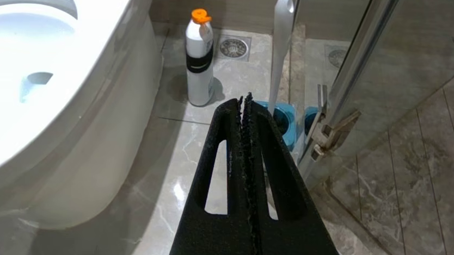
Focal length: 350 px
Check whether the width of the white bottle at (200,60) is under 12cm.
yes
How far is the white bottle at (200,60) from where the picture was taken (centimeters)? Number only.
79.2
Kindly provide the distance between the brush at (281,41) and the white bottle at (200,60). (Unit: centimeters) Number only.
30.8
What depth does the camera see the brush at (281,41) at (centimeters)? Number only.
51.0
